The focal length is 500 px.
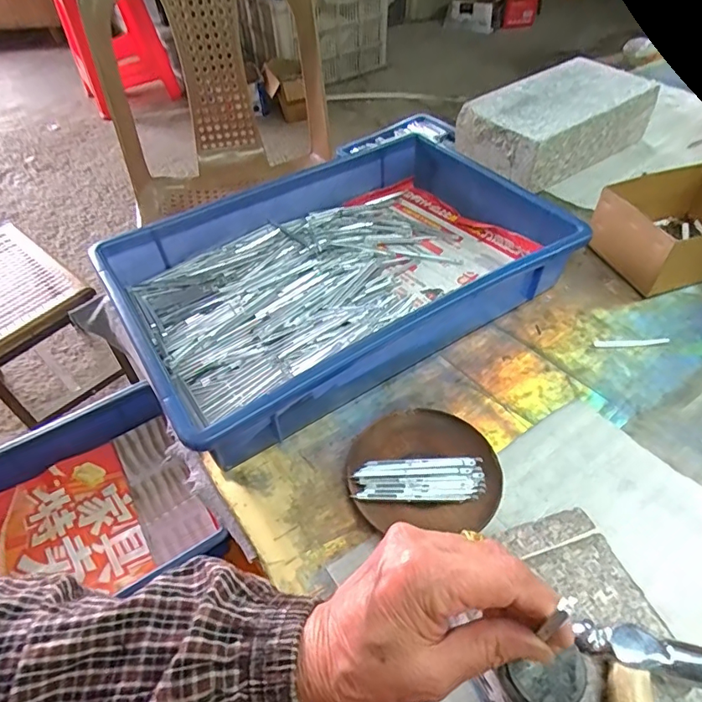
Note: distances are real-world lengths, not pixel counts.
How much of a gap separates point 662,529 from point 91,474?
0.700 meters

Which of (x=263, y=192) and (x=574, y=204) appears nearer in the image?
(x=263, y=192)

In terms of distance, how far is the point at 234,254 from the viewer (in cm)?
55.7

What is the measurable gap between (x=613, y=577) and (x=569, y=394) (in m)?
0.188

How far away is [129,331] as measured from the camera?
1.377 ft

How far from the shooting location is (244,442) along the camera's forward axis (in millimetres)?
397

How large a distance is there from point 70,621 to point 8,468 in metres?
0.567

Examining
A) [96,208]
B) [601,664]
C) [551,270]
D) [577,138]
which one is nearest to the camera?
[601,664]

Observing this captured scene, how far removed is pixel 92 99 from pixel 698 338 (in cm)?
214.2

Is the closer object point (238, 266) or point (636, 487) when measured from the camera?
point (636, 487)

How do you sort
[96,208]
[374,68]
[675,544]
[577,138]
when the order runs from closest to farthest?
[675,544], [577,138], [96,208], [374,68]

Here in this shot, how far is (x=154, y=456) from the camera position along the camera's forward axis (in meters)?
0.731

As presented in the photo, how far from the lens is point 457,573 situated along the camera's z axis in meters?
0.209

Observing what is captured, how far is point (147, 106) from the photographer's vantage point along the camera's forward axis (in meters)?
1.893

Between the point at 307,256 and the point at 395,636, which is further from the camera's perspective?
the point at 307,256

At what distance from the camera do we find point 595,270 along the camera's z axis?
22.04 inches

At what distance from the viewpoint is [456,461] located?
0.391 metres

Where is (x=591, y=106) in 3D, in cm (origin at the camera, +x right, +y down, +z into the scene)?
(31.1, -31.6, 64.4)

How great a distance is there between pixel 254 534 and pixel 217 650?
0.493 feet

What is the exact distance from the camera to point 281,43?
1940 millimetres

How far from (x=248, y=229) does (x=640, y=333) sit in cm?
43.3

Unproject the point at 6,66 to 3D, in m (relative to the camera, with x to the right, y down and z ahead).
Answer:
(-1.503, -1.240, 2.169)

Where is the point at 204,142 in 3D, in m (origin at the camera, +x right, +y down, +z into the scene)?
(-0.283, -0.403, 0.963)
